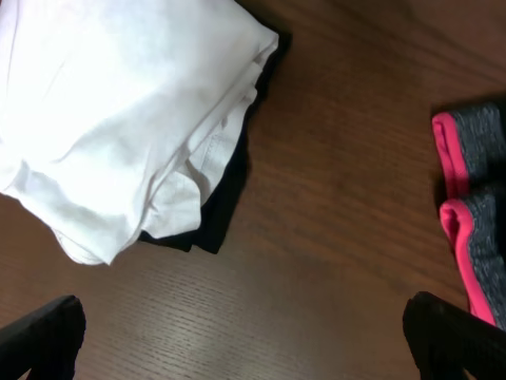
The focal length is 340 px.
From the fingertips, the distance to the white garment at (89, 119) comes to 17.8 cm.
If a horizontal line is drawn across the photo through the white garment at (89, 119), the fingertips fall below it.
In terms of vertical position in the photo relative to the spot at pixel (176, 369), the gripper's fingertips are further up.
